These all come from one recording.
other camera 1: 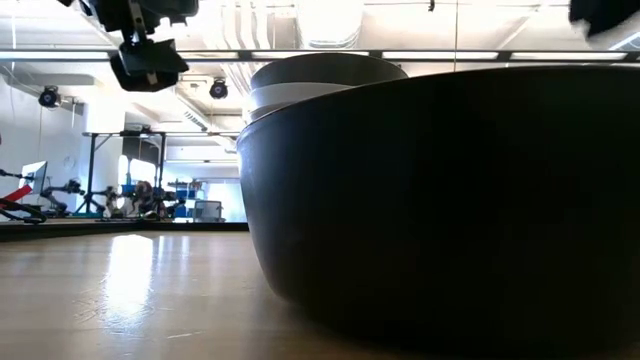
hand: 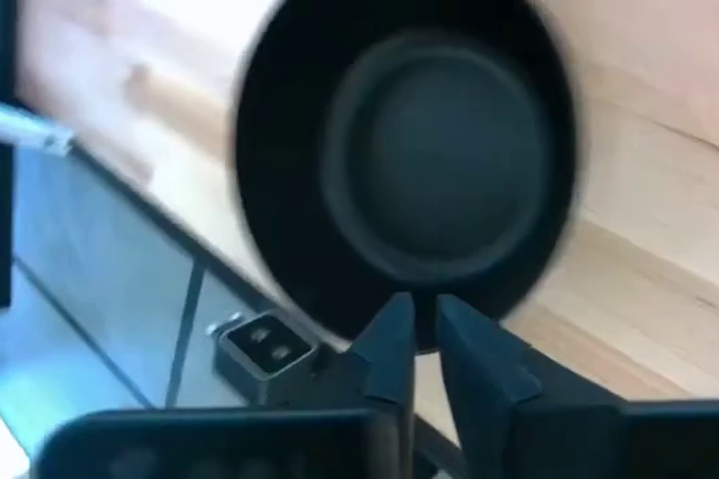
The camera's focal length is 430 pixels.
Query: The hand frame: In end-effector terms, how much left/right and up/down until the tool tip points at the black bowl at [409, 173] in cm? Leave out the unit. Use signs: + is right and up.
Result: -0.2, 0.6
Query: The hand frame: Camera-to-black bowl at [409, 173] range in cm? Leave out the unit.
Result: 23.5
